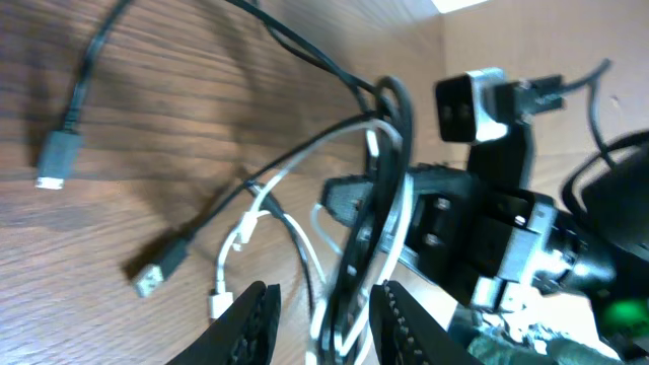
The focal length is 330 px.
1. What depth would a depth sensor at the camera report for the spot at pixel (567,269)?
About 199 millimetres
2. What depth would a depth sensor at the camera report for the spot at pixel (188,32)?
About 203 millimetres
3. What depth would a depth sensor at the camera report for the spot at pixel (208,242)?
About 210 millimetres
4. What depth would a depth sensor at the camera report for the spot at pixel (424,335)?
About 65 millimetres
